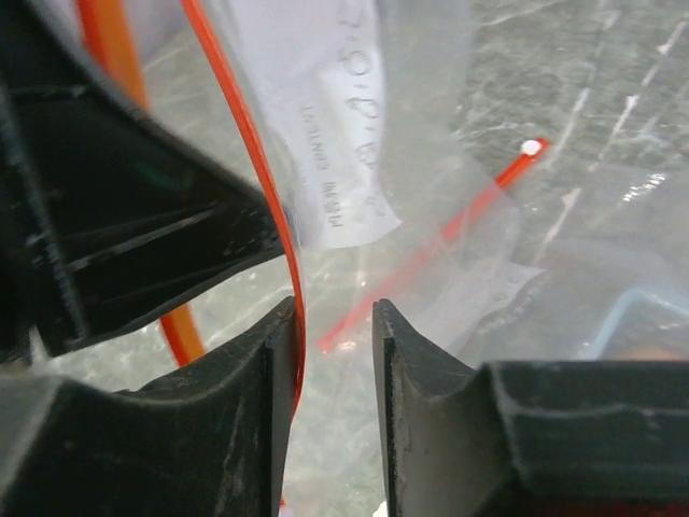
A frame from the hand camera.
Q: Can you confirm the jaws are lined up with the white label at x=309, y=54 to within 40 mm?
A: nope
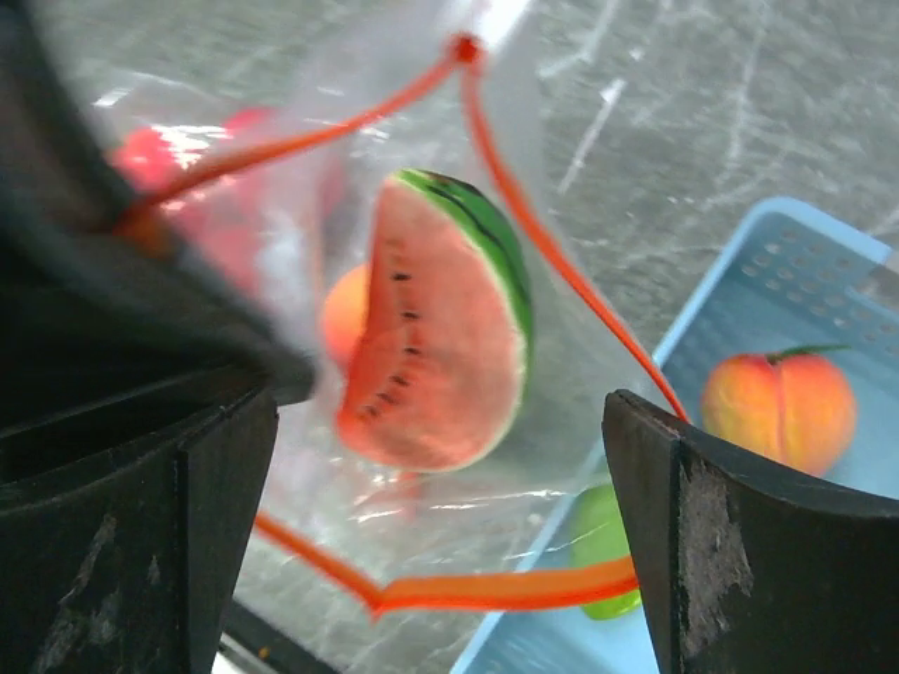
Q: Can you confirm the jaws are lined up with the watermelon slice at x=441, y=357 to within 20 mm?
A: nope
